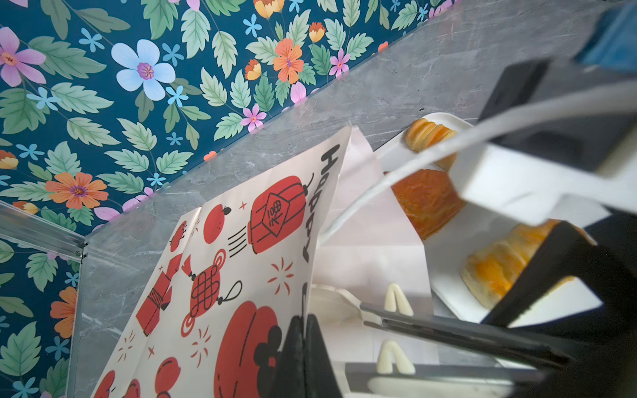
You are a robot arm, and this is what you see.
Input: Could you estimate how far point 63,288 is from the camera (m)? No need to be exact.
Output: The camera is 0.45 m from point 63,288.
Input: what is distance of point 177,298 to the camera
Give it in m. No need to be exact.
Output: That's 0.21 m.
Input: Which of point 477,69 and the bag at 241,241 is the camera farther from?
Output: point 477,69
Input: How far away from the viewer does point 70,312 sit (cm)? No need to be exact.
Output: Roughly 44 cm from the viewpoint.
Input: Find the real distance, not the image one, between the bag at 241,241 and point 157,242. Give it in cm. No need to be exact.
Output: About 33 cm, straight-line.
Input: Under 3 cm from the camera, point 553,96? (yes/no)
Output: No.
